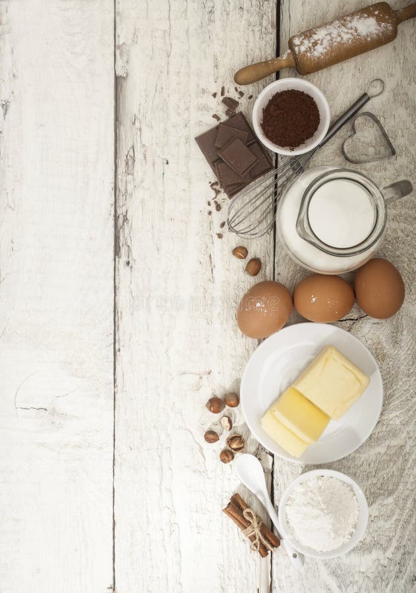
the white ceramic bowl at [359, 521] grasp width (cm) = 8.8
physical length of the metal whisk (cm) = 21.6
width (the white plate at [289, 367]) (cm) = 14.2
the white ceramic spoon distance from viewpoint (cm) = 73.9
